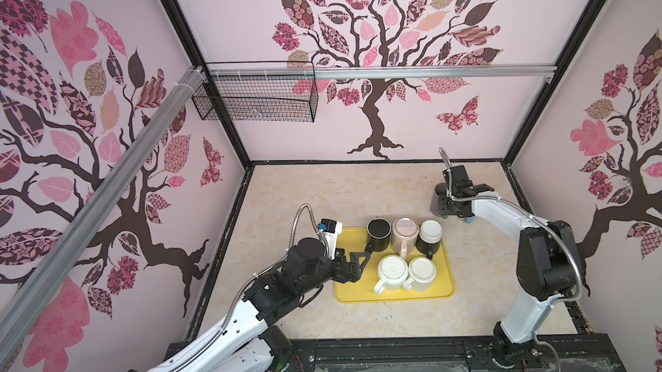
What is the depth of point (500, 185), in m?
1.16
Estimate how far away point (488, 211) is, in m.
0.64
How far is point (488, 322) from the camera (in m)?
0.81
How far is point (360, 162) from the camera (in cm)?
125.3
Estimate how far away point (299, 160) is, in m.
1.26
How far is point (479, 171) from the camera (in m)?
1.21
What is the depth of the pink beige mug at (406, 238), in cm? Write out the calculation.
Edge pixels: (406, 216), (406, 260)
Actual size ~ 13.8 cm
Size in pixels = 260 - 216 = 44 px
Focal length ~ 280 px
Depth = focal length * actual size / size in pixels = 280 * 13.8 / 44 = 87.8 cm
